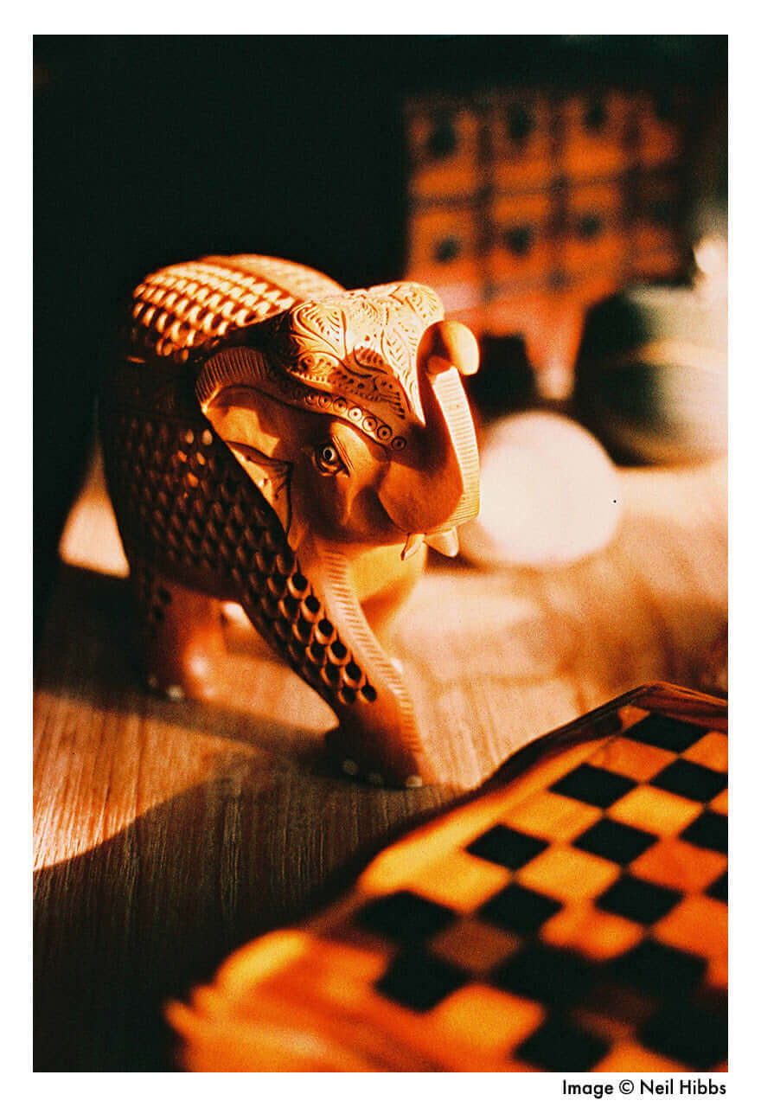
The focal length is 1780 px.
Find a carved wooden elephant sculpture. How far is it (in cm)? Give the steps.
Location: (291, 477)
Edges: (251, 256), (344, 770)
Size in pixels = sqrt((344 - 251)^2 + (770 - 256)^2) = 522 px
Actual size ≈ 12.5 cm
Depth = focal length * actual size / size in pixels = 1780 * 12.5 / 522 = 42.6 cm
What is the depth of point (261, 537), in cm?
42.7
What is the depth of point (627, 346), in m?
0.584
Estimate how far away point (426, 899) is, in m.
0.356
